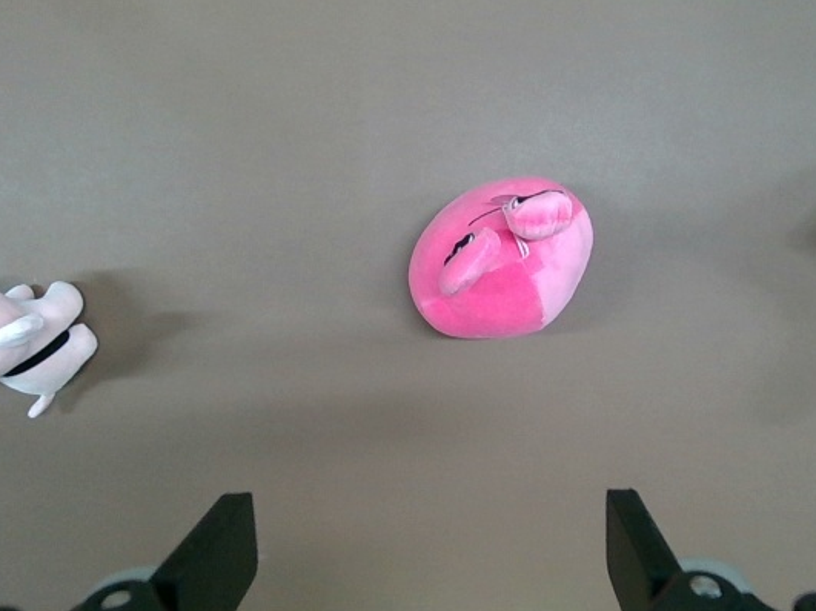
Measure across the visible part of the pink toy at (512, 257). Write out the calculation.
Actual size ≈ 17.2 cm
Edges: (412, 257), (587, 257)
Apparent size = 587 − 412 = 175 px
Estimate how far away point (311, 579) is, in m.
0.697
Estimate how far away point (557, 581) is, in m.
0.698
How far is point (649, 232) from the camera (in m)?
0.660
